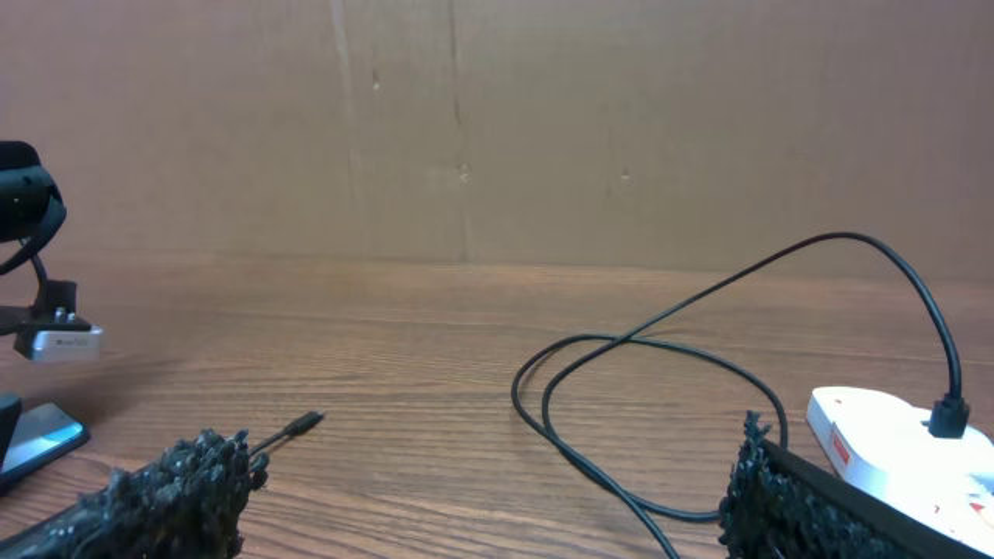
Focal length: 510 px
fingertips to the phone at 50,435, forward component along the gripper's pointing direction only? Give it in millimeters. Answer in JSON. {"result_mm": 217}
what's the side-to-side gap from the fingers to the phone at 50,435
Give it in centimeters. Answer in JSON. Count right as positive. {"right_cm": -33.3}
